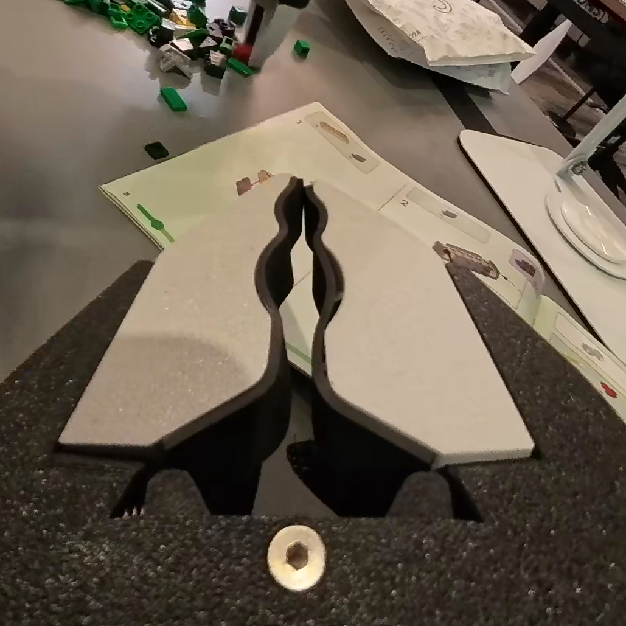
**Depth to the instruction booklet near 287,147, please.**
26.8 centimeters from the camera.

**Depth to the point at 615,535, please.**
6.2 centimeters from the camera.

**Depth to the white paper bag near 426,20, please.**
38.4 centimeters from the camera.

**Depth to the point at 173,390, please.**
7.3 centimeters from the camera.

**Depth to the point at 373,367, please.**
7.7 centimeters from the camera.

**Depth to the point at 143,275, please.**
9.1 centimeters from the camera.

